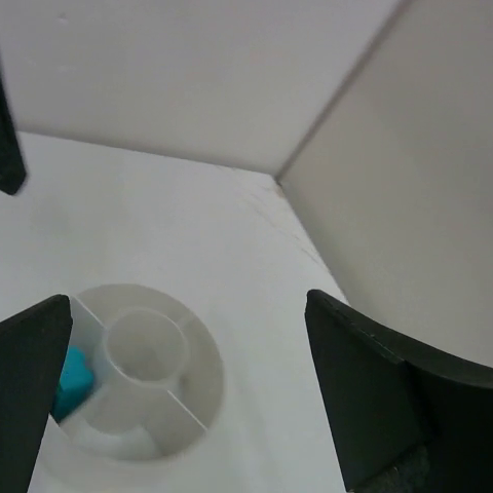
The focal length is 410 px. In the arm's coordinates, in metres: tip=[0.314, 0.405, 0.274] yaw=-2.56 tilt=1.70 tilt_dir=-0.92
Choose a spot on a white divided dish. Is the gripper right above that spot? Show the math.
White divided dish: pixel (151, 410)
Spot straight below the gripper: (85, 459)
Error right in the picture ≈ 0.044 m
Error up in the picture ≈ 0.049 m
Picture right, in the arm's axes = (cos(yaw), sin(yaw)) = (cos(-2.56), sin(-2.56)) = (-0.836, -0.549)
Picture up, in the arm's axes = (-sin(yaw), cos(yaw)) = (0.549, -0.836)
Move = error right × picture right + error up × picture up = 0.044 × (-0.836, -0.549) + 0.049 × (0.549, -0.836) = (-0.010, -0.065) m
Target = tip + move = (0.314, 0.405) + (-0.010, -0.065) = (0.304, 0.340) m
Distance to move = √((-0.010)² + (-0.065)²) = 0.066 m
Lined up (within 0.02 m)? 0.066 ≥ 0.02, so no
